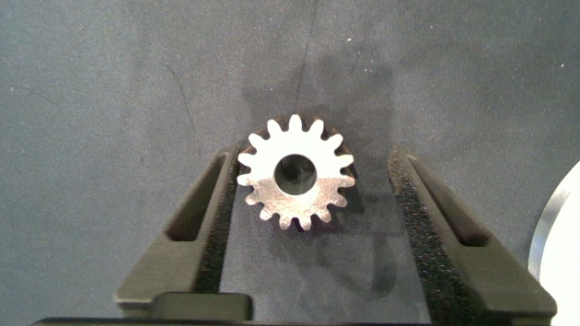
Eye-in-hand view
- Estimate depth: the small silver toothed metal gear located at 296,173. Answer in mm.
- 129 mm
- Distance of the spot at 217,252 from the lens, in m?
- 0.083 m
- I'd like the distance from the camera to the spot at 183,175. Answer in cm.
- 13.4 cm
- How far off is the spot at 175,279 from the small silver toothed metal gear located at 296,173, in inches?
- 2.8 in
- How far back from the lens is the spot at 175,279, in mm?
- 67 mm
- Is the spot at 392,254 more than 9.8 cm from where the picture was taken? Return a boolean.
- true
